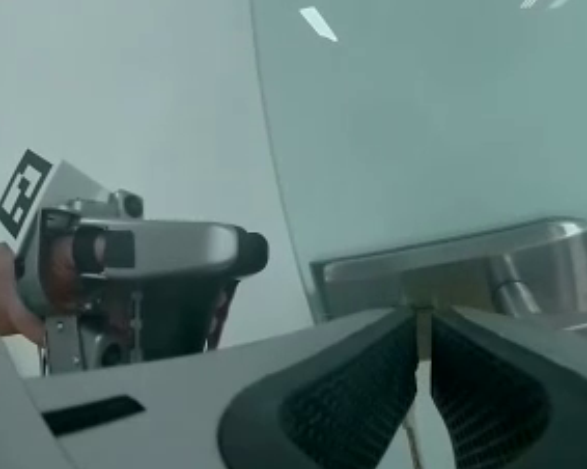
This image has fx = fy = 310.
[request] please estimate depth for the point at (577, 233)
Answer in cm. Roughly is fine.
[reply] 13
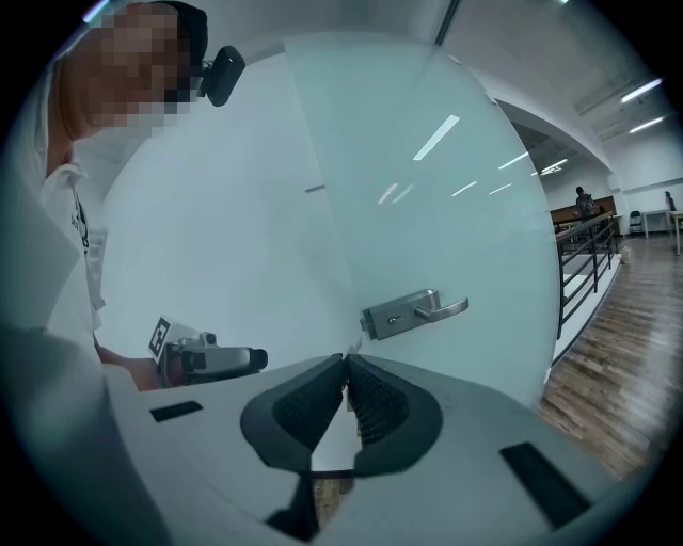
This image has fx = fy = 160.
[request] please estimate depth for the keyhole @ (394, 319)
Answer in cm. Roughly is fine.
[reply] 33
